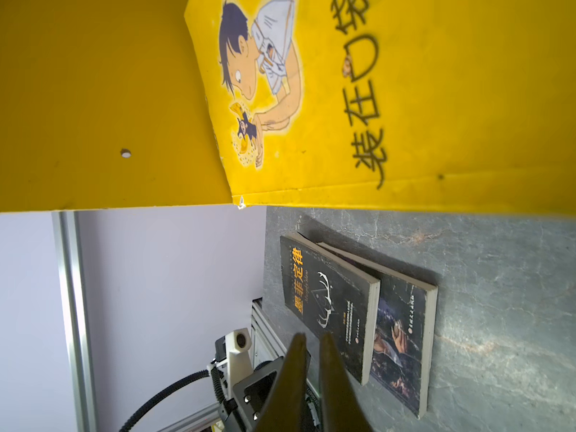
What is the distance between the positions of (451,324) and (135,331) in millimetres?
645

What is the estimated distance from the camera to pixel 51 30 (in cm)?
16.4

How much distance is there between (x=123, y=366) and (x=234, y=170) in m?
0.635

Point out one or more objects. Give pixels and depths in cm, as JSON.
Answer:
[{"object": "yellow book", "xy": [448, 93], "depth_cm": 6.1}]

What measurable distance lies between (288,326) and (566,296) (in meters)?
0.482

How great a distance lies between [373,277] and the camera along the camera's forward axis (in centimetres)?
30.8

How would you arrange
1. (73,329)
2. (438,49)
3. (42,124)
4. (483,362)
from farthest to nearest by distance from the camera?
(73,329) > (483,362) > (42,124) > (438,49)

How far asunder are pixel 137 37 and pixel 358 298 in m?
0.328

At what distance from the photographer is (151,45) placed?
190 millimetres

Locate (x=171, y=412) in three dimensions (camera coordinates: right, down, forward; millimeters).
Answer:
(-303, 486, 688)

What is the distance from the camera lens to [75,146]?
169 mm

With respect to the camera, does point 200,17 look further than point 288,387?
Yes

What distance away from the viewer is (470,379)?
0.231 metres

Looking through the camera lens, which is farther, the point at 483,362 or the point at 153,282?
the point at 153,282

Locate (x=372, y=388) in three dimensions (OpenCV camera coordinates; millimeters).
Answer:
(125, 237, 352)

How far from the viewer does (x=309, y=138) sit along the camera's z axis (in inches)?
4.62

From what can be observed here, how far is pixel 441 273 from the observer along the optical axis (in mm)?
248

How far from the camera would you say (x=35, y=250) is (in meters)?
0.483
